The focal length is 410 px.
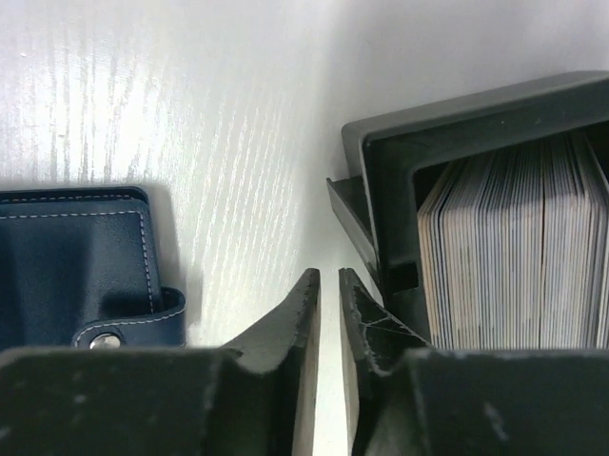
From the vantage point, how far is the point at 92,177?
154 millimetres

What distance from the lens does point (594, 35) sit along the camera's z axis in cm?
15.6

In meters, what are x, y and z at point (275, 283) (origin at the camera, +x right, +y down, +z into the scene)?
(-0.012, 0.024, 0.179)

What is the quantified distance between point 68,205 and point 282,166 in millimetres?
75

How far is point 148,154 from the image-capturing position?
0.154 meters

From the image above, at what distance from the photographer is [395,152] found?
9.3 cm

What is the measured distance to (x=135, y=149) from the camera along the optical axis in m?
0.152

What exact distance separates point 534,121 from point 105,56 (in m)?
0.133

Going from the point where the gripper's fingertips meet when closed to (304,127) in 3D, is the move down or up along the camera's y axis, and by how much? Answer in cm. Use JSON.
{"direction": "up", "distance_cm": 5.5}

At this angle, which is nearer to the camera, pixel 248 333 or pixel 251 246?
pixel 248 333

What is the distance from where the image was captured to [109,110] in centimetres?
14.7

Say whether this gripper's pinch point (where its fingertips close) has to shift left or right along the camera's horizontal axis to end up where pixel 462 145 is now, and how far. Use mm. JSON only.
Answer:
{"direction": "right", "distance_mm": 27}

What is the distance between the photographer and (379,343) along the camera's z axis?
0.080 m

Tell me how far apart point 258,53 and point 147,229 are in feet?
0.241

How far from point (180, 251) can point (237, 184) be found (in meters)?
0.036

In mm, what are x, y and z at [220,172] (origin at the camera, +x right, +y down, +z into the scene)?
(-32, -21, 159)

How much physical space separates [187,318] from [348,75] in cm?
12.0

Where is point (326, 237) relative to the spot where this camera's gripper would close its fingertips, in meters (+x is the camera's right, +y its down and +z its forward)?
(0.001, -0.014, 0.024)

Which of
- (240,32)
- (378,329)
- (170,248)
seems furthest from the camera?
(170,248)

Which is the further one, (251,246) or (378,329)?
(251,246)

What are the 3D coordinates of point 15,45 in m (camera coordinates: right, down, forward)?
(-0.092, -0.058, 0.137)

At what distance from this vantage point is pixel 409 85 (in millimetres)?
155

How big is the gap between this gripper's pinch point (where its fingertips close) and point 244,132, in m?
0.062

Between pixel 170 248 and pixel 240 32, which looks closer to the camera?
pixel 240 32

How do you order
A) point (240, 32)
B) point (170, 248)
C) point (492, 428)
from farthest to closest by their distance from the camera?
1. point (170, 248)
2. point (240, 32)
3. point (492, 428)

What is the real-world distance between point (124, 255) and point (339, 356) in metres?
0.107

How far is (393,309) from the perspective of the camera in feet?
0.345
